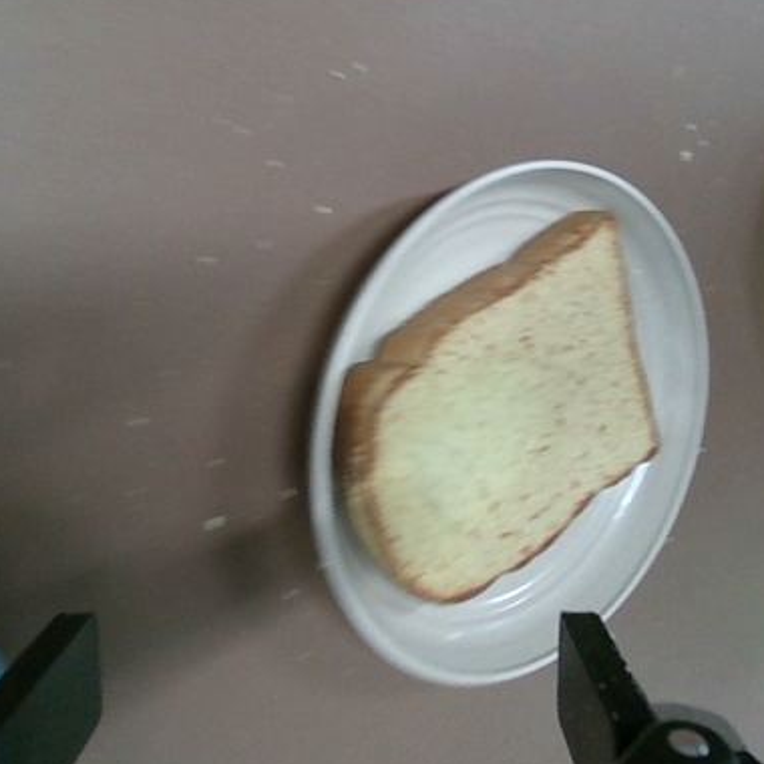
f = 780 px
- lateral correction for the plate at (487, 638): Right 53 millimeters.
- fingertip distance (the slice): 144 millimeters.
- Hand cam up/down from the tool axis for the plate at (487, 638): Down.
